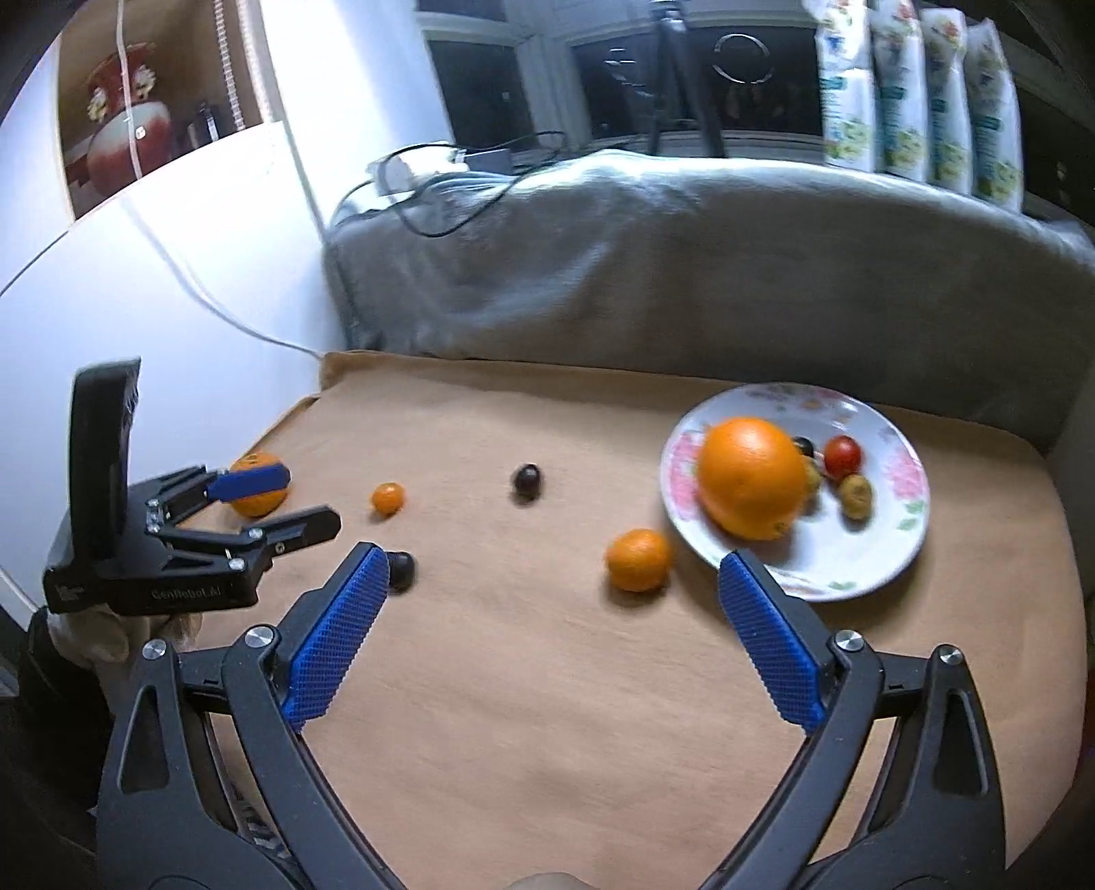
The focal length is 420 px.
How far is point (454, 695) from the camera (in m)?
0.194
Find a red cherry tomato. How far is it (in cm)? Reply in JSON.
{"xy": [842, 449], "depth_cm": 22.6}
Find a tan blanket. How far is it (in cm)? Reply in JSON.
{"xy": [514, 724], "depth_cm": 17.6}
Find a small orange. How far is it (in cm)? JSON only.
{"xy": [640, 557], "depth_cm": 21.3}
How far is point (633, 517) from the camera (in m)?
0.269
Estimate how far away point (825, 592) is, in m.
0.165
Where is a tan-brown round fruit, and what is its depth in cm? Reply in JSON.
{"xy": [857, 496], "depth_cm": 20.6}
